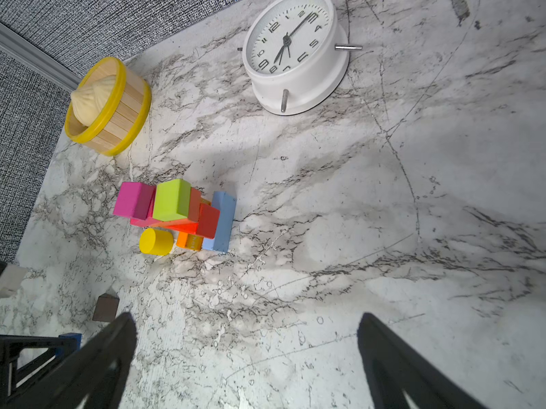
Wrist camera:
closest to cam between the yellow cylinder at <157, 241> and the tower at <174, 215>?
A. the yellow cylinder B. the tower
B
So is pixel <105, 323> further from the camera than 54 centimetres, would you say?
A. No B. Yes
A
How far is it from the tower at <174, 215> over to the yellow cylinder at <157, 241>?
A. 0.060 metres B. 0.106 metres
B
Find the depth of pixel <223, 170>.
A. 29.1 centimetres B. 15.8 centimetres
A
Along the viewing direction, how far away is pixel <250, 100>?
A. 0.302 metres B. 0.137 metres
A
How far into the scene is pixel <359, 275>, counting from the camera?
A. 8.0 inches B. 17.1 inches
A
